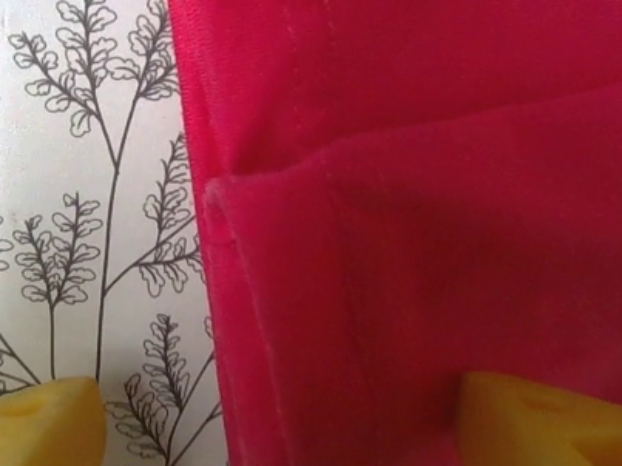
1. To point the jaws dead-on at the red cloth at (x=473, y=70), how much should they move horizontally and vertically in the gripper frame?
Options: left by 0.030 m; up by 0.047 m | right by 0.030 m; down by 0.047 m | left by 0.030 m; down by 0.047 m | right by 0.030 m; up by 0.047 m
right by 0.030 m; up by 0.047 m
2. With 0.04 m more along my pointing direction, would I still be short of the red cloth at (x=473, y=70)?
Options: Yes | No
No
